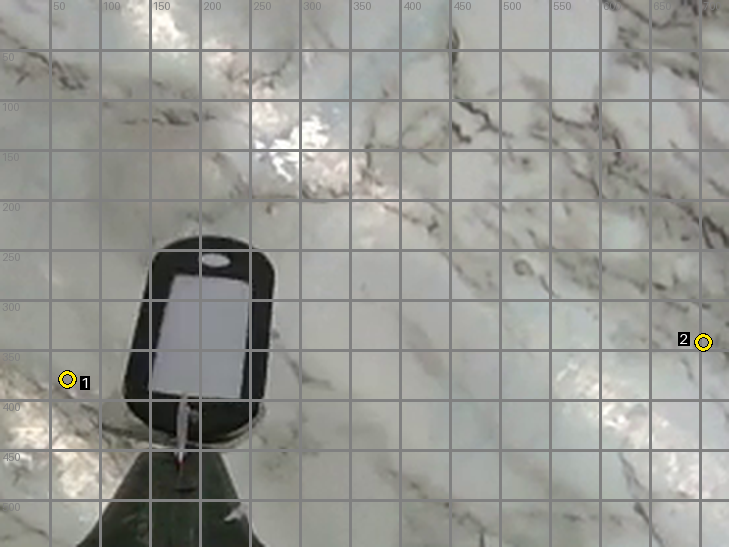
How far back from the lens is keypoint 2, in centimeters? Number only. 26.2
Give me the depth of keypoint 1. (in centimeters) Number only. 26.3
